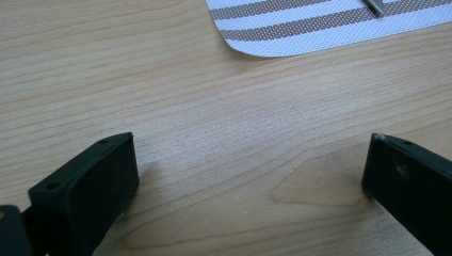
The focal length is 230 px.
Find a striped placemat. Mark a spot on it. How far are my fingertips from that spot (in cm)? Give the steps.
Where the fingertips would meet: pixel (246, 143), depth ≈ 11.4 cm
Striped placemat: pixel (270, 28), depth ≈ 13.6 cm
Ahead = object depth - fingertip depth = 13.6 - 11.4 = 2.2 cm
Right of the fingertips ≈ 1.6 cm
Down from the fingertips ≈ -6.6 cm
Straight-line distance = √(ahead² + right² + down²) = √(2.2² + 1.6² + (-6.6)²) = 7.1 cm
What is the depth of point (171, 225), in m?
0.09
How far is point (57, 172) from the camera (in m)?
0.06
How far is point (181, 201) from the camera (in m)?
0.09
